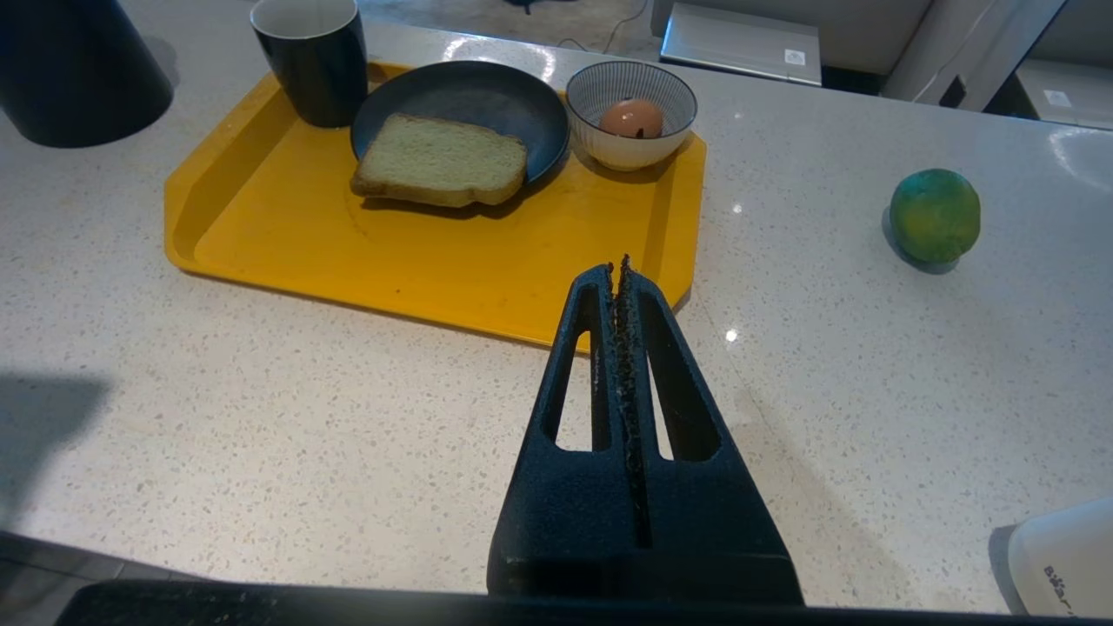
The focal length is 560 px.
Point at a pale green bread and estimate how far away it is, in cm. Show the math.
Location: (438, 162)
Edge pixels: (366, 153), (524, 172)
Span in pixels = sqrt((524 - 366)**2 + (172 - 153)**2) = 159 px
Real span ~ 13.6 cm
Distance = focal length * real span / span in pixels = 560 * 13.6 / 159 = 47.9 cm
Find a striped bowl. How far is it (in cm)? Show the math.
Location: (612, 81)
Edge pixels: (571, 125), (696, 100)
Span in pixels = sqrt((696 - 571)**2 + (125 - 100)**2) = 127 px
Real span ~ 11.2 cm
Distance = focal length * real span / span in pixels = 560 * 11.2 / 127 = 49.4 cm
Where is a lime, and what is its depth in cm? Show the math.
Location: (936, 205)
Edge pixels: (935, 169), (935, 263)
Span in pixels = 263 - 169 = 94 px
Real span ~ 7.6 cm
Distance = focal length * real span / span in pixels = 560 * 7.6 / 94 = 45.3 cm
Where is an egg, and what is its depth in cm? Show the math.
Location: (631, 118)
Edge pixels: (601, 118), (663, 118)
Span in pixels = 663 - 601 = 62 px
Real span ~ 5.6 cm
Distance = focal length * real span / span in pixels = 560 * 5.6 / 62 = 50.6 cm
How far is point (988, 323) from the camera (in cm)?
43.7
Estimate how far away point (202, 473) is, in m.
0.345
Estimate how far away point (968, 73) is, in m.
1.414
